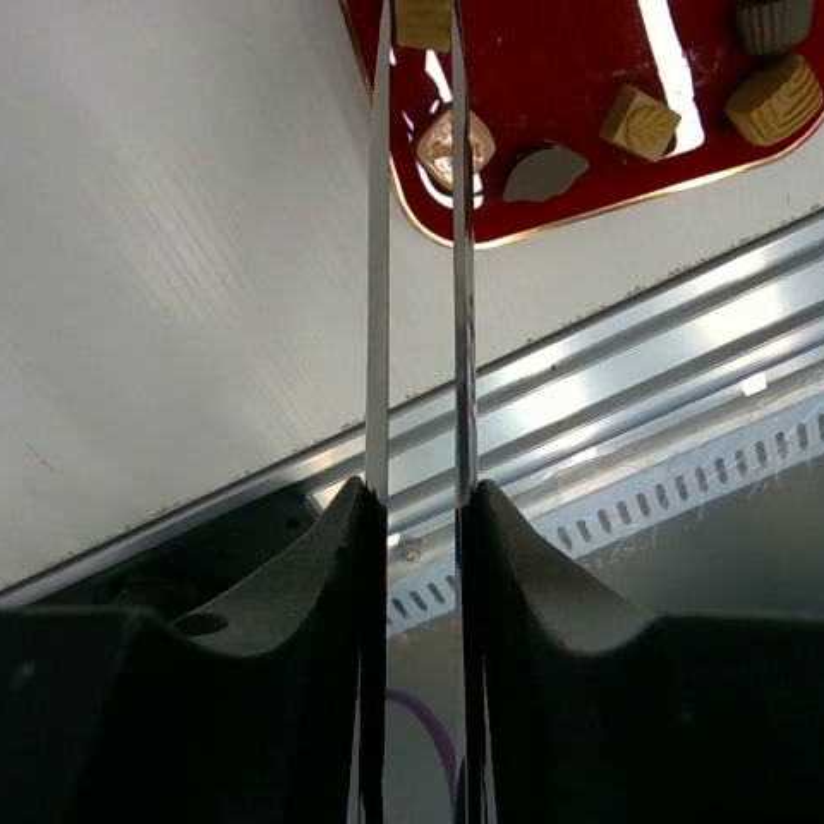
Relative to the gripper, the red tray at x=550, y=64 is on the right.
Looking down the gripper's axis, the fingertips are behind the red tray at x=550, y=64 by 0.171 meters.
